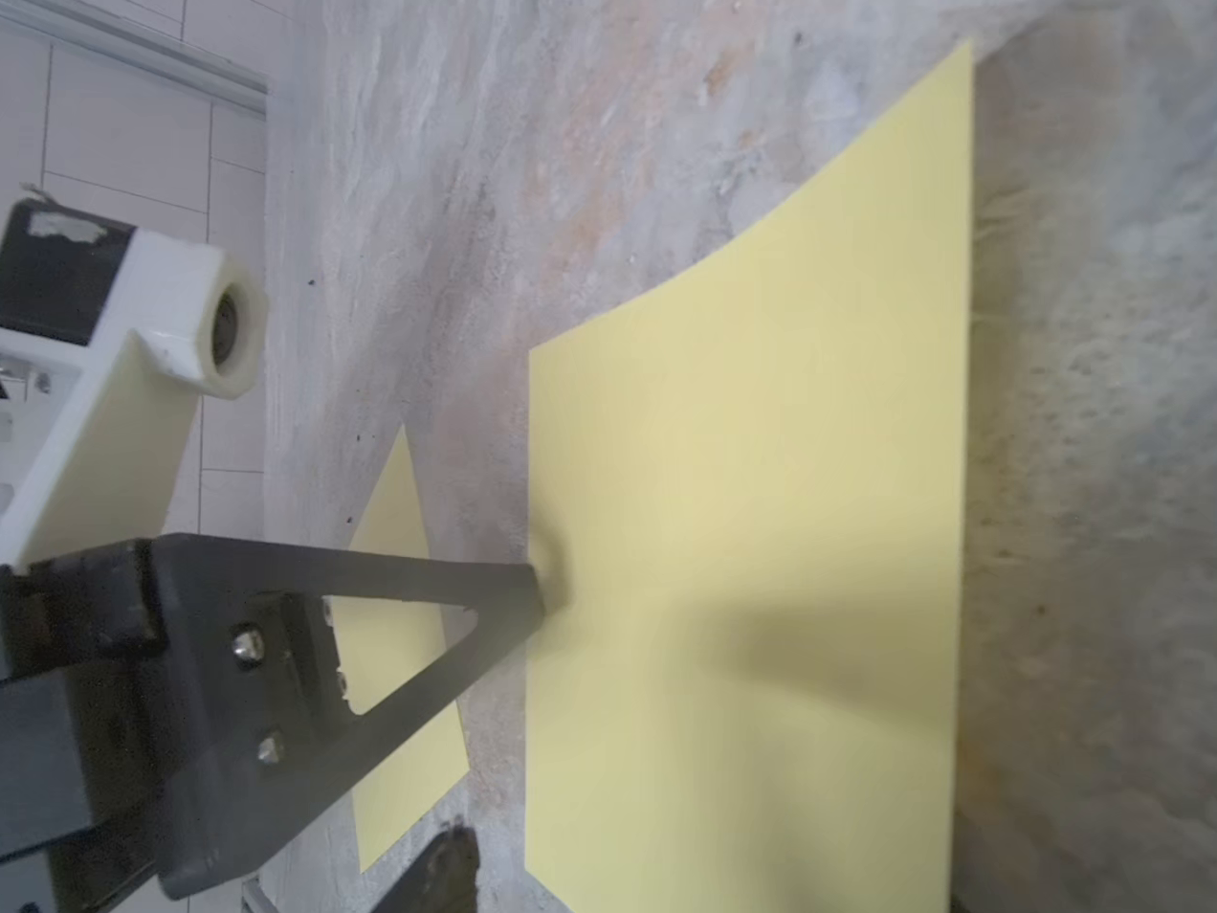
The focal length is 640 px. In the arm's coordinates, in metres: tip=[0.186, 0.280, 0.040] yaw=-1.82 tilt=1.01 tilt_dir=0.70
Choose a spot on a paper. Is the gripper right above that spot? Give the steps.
Paper: pixel (746, 419)
Spot straight below the gripper: (803, 806)
Offset right in the image ≈ -0.014 m
Offset up in the image ≈ 0.066 m
Image right, in the arm's axes = (cos(yaw), sin(yaw)) = (cos(-1.82), sin(-1.82)) = (-0.247, -0.969)
Image up, in the arm's axes = (-sin(yaw), cos(yaw)) = (0.969, -0.247)
Move = offset right × image right + offset up × image up = -0.014 × (-0.247, -0.969) + 0.066 × (0.969, -0.247) = (0.067, -0.003) m
Target = tip + move = (0.186, 0.280) + (0.067, -0.003) = (0.253, 0.277) m
Length of the move = √(0.067² + (-0.003)²) = 0.067 m
Lined up (within 0.02 m)? 0.067 ≥ 0.02, so no
